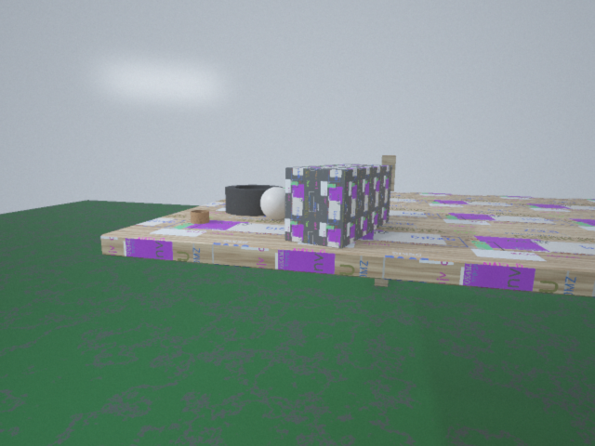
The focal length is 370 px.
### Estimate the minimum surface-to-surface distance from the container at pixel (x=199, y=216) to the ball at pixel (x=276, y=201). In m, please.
0.088 m

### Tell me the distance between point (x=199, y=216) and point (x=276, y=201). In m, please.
0.128 m

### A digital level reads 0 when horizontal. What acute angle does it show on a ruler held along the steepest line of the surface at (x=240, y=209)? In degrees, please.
90 deg

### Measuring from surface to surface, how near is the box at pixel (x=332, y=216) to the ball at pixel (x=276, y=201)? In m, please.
0.064 m

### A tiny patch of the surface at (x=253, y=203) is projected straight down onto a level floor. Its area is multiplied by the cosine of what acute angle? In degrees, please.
90 deg

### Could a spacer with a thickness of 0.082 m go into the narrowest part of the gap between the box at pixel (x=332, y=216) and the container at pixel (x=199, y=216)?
yes

